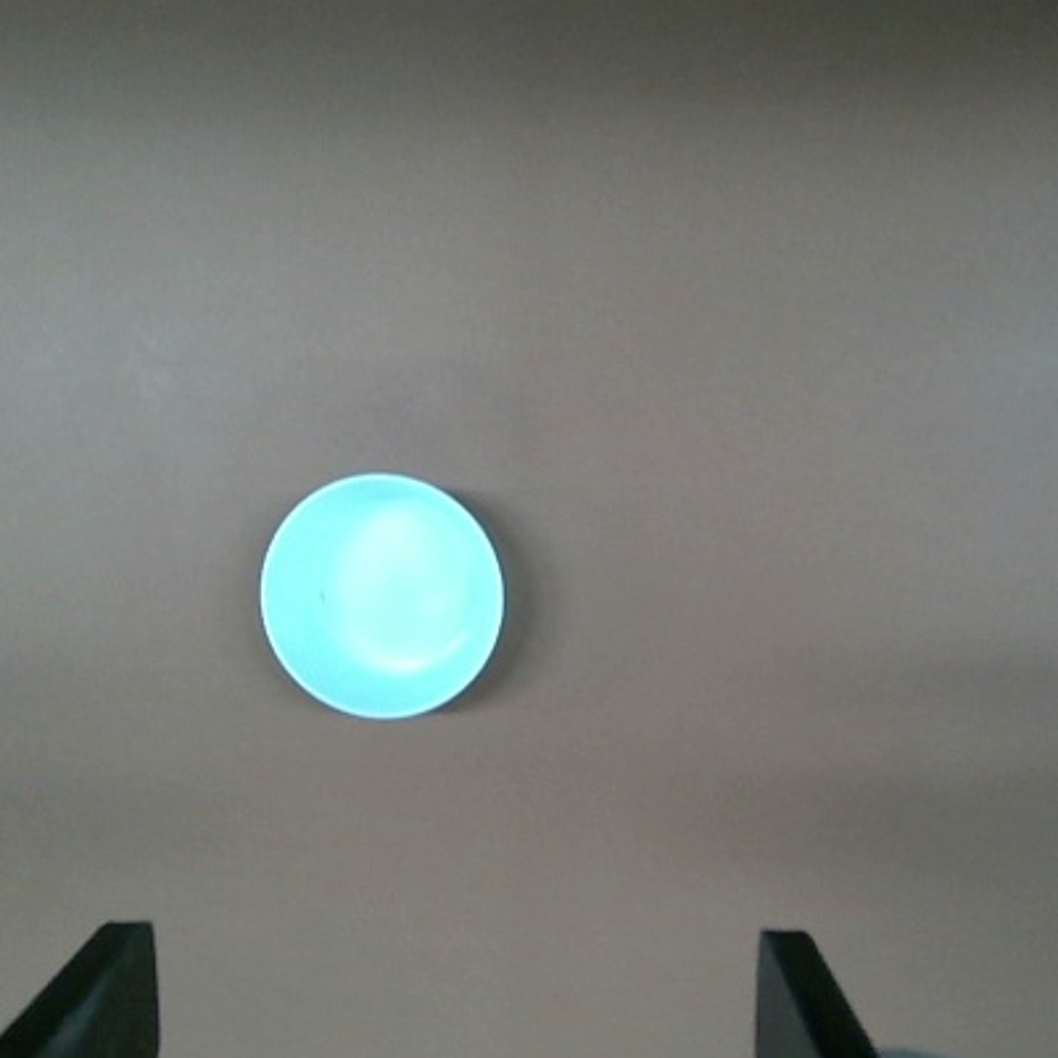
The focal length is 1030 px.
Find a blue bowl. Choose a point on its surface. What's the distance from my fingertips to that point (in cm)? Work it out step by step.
Where the fingertips would meet: at (467, 951), depth ≈ 16.4 cm
Blue bowl: at (383, 600), depth ≈ 54.0 cm
Ahead = object depth - fingertip depth = 54.0 - 16.4 = 37.6 cm
Right of the fingertips ≈ -6.9 cm
Down from the fingertips ≈ -4.9 cm
Total distance = √(ahead² + right² + down²) = √(37.6² + (-6.9)² + (-4.9)²) = 38.5 cm
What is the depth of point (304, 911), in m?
0.561
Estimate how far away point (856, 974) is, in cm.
53.9
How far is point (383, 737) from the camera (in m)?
0.549
